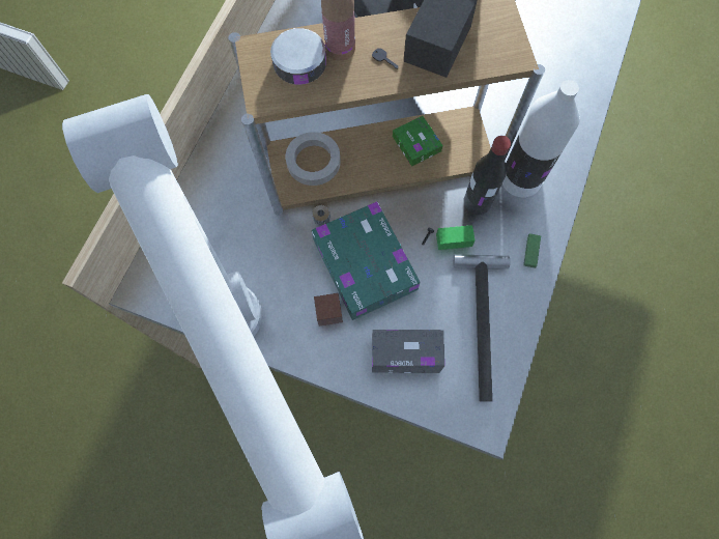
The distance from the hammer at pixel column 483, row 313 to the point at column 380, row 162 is 386 millimetres.
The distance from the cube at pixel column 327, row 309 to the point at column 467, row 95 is 593 millimetres.
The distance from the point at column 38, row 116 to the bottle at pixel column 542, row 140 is 1930 millimetres.
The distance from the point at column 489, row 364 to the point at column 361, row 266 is 305 millimetres.
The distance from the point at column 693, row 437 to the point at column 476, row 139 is 1240 millimetres.
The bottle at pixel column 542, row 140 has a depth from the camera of 1030 millimetres.
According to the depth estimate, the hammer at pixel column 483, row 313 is 1123 millimetres from the camera.
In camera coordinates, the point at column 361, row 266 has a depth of 1127 millimetres.
